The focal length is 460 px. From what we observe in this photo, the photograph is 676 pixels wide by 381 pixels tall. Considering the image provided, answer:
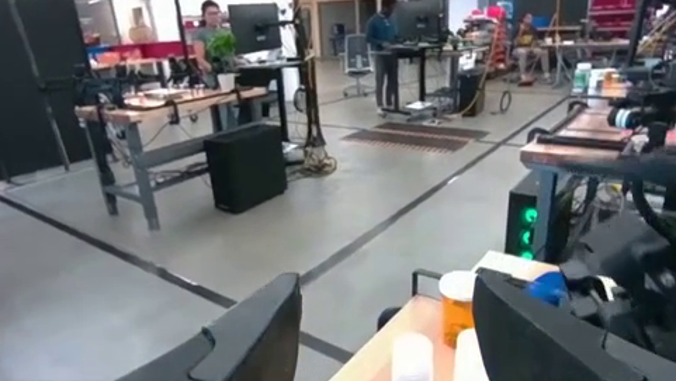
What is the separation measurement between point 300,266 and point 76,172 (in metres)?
3.422

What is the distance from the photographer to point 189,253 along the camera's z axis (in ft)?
9.640

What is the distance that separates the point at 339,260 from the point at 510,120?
3.636 m

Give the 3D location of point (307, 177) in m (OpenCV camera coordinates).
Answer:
(-0.275, -0.110, 4.194)

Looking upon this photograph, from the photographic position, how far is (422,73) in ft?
19.536

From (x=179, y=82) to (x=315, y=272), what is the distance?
90.46 inches

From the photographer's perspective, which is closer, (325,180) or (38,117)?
(325,180)

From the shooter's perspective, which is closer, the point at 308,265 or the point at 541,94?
the point at 308,265

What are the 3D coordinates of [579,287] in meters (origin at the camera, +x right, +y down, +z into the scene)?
(0.195, 0.078, 0.353)

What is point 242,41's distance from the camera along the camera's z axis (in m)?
4.140

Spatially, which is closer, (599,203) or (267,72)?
(599,203)

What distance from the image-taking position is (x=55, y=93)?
15.519 feet

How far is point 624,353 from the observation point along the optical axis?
66 mm

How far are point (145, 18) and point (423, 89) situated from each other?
336.4 centimetres

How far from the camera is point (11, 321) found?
2.367 meters

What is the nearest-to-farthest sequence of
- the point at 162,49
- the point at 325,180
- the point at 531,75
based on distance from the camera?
the point at 325,180, the point at 162,49, the point at 531,75

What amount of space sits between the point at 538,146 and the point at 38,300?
2684mm

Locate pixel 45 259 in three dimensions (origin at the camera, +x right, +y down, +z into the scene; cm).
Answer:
(-193.5, 46.0, 304.5)

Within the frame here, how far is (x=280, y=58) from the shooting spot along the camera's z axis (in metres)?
4.626

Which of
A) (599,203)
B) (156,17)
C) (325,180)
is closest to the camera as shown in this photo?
(599,203)

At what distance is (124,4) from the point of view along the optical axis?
4797 mm

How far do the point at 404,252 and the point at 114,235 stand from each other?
207.5cm

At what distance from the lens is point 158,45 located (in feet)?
14.565
